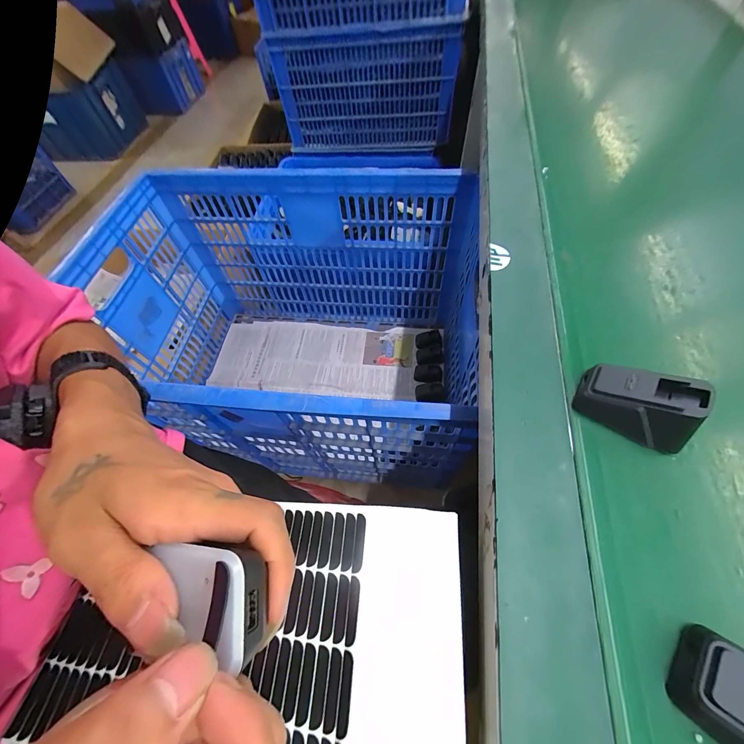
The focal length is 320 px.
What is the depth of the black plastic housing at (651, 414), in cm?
21.9
